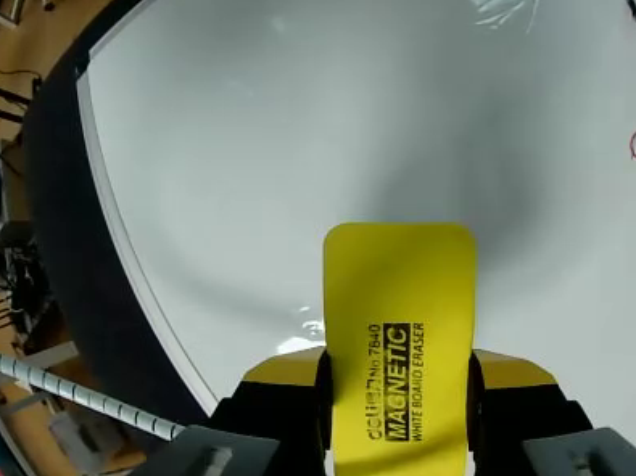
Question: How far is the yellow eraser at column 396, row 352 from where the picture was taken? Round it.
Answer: 9 cm

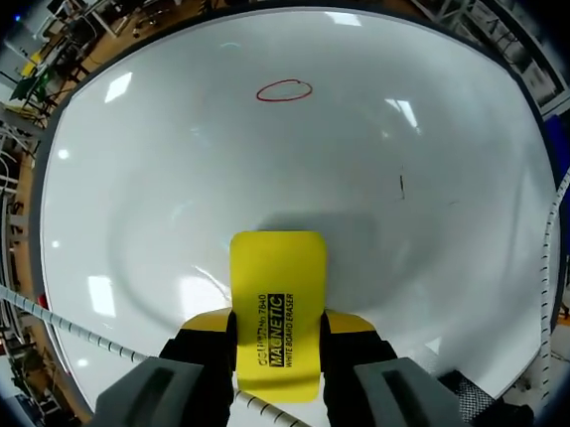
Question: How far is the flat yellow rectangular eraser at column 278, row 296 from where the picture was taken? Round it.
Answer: 9 cm

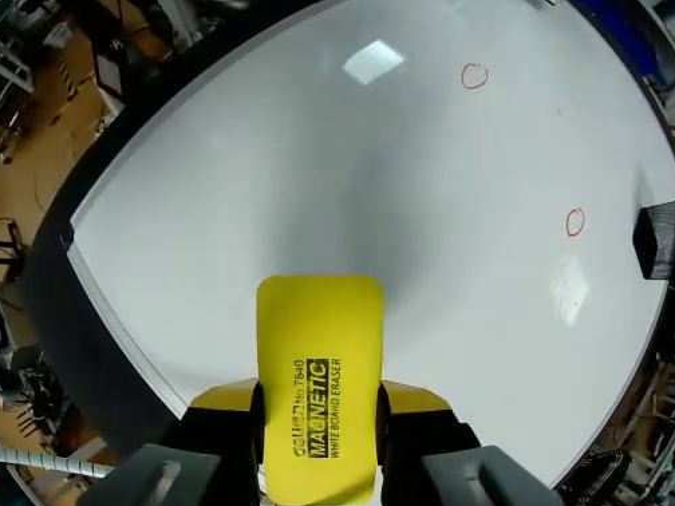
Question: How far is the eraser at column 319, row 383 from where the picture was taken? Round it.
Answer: 9 cm

